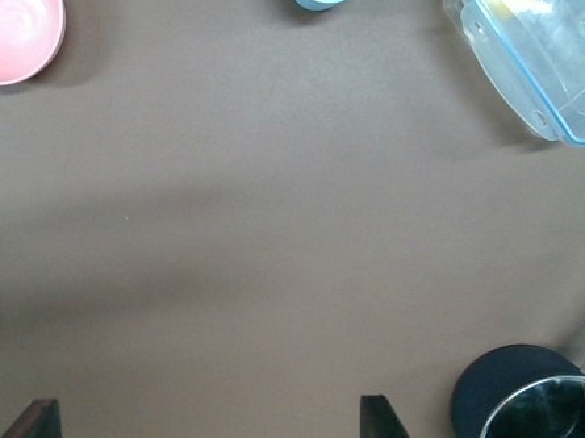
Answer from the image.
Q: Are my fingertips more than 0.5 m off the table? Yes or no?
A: No.
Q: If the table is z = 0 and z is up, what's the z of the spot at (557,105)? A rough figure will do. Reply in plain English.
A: Its height is 0.06 m.
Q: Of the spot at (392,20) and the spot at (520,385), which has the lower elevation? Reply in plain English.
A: It's the spot at (392,20).
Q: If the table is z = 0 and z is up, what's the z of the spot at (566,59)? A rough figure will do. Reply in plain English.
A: It's 0.06 m up.
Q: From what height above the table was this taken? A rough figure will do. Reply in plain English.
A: It's 0.55 m up.
